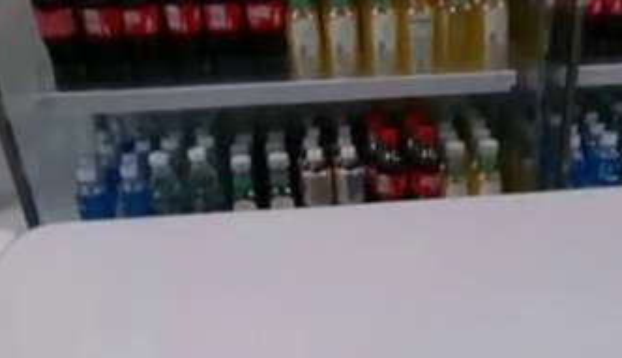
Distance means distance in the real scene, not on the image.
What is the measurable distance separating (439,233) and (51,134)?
99.4 cm

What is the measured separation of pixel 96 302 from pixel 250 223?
0.433 feet

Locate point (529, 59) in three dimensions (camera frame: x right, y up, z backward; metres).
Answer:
(0.414, 0.228, -1.136)

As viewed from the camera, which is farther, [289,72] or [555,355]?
[289,72]

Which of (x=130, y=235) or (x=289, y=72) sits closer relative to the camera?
(x=130, y=235)

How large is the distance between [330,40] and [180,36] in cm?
27.0

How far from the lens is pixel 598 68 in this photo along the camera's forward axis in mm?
1159

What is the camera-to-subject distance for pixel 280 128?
1.444 m

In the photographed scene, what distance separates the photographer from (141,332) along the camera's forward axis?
402 mm

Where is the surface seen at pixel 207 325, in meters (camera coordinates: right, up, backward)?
(-0.065, -0.094, -0.402)

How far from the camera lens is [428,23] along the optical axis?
1.171 m

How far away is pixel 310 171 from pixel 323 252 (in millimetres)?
794

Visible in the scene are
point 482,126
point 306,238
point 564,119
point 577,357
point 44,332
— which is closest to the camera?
point 577,357

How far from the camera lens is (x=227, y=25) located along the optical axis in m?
1.170

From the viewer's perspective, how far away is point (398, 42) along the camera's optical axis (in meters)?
1.191

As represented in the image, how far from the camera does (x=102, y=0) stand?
1157 millimetres

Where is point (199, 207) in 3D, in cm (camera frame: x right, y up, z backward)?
(-21.8, -5.9, -128.2)

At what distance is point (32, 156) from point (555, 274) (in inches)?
41.20

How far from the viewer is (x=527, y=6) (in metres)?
1.113

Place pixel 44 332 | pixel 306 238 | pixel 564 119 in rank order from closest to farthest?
1. pixel 44 332
2. pixel 306 238
3. pixel 564 119

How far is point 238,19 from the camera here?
3.836ft

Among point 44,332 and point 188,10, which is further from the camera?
point 188,10

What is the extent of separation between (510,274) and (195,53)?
90.3cm
